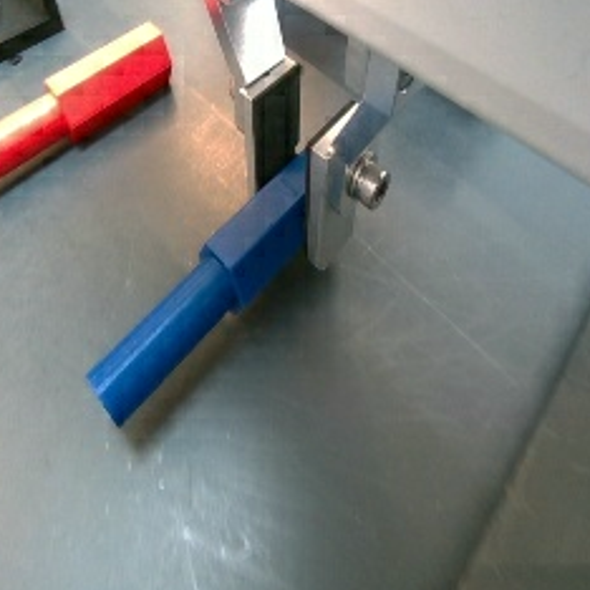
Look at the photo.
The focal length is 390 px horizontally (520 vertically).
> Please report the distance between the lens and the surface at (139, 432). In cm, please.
12.3 centimeters
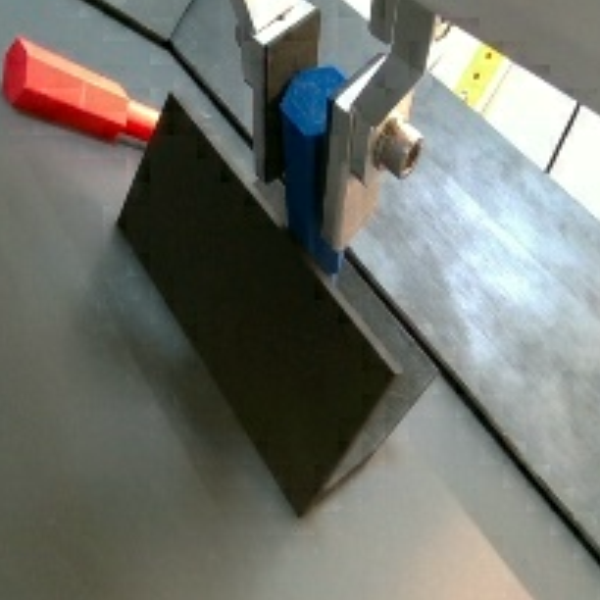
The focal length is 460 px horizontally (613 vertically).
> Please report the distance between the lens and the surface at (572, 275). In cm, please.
39.2 centimeters
